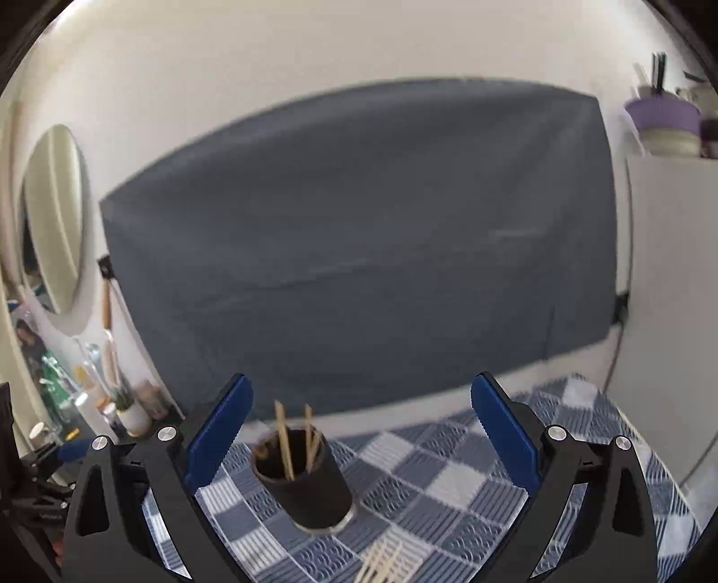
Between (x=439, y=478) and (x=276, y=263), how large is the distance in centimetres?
45.8

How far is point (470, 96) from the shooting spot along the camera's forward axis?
353 mm

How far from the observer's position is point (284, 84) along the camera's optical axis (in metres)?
0.35

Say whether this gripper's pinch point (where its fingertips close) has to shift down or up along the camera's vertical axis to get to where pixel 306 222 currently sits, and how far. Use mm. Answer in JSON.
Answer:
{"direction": "up", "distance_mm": 161}

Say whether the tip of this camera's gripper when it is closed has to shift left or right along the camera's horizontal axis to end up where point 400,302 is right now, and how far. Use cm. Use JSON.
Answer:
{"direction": "right", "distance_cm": 7.3}

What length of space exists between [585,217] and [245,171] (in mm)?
675

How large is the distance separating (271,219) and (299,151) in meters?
0.12

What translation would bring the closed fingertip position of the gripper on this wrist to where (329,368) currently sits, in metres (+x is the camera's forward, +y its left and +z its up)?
(0.398, 0.058, -0.100)

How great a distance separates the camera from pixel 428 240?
443 millimetres

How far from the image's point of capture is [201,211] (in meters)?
0.42

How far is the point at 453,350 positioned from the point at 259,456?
15.68 inches

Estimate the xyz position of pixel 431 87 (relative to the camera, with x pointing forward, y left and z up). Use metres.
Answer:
(0.351, -0.122, 0.353)

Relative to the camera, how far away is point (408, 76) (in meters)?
0.35

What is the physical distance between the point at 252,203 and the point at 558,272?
601mm

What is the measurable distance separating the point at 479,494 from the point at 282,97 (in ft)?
2.35

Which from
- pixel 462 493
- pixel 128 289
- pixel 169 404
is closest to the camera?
pixel 462 493

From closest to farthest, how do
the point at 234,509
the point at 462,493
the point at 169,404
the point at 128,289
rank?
1. the point at 462,493
2. the point at 234,509
3. the point at 128,289
4. the point at 169,404

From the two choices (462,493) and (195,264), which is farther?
(195,264)

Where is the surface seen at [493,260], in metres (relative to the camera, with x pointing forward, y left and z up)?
(0.454, -0.244, 0.068)

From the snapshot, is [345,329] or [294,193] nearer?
[294,193]

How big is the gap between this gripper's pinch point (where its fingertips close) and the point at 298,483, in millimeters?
234

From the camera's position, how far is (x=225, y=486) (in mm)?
408

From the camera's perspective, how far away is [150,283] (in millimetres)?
467

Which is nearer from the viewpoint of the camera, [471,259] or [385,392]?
[471,259]

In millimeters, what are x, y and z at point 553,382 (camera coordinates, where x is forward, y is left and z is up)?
(461, -416, -179)

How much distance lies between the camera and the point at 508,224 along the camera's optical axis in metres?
0.43

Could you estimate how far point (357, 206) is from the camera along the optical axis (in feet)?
1.40
